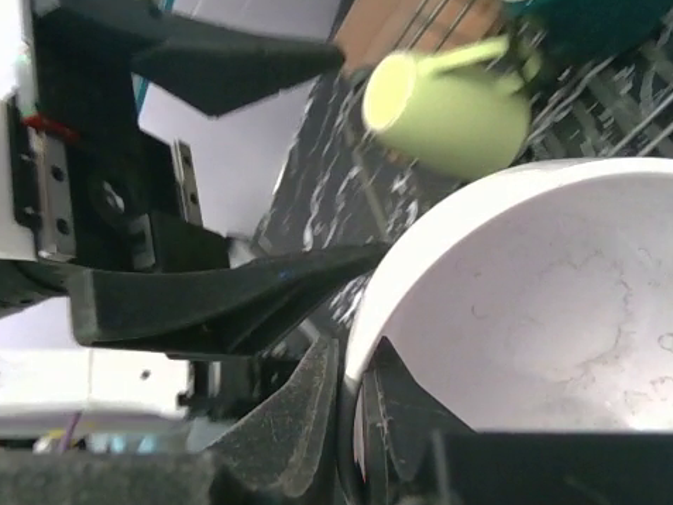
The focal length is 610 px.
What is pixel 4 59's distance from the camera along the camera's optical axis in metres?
0.68

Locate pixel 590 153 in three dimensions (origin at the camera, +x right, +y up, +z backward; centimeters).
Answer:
(17.4, 6.8, -41.2)

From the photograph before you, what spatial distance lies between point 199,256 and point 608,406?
0.17 metres

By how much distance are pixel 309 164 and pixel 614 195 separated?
0.62 m

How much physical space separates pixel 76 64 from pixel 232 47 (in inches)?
2.36

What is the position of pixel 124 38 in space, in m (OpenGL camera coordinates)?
(-0.081, 0.082, -0.239)

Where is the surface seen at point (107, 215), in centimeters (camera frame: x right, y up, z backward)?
(-8.5, 1.4, -23.1)

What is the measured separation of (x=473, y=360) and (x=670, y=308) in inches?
1.99

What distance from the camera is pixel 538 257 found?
0.485 ft

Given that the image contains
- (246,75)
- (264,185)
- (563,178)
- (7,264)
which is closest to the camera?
(563,178)

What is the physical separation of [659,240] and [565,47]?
290mm

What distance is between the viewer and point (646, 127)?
37.8cm

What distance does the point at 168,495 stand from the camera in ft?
0.10

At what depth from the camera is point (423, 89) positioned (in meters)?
0.41

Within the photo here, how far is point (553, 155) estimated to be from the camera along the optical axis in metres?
0.44

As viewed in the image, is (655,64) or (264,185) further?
(264,185)

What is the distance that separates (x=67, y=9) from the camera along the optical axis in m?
0.22

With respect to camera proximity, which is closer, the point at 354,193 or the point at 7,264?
the point at 7,264

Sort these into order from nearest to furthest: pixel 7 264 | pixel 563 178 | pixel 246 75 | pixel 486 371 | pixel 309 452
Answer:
pixel 309 452, pixel 563 178, pixel 486 371, pixel 7 264, pixel 246 75

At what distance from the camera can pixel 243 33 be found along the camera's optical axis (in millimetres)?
259

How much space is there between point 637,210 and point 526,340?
45 mm

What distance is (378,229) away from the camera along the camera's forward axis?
0.60 m

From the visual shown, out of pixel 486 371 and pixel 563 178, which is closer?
pixel 563 178
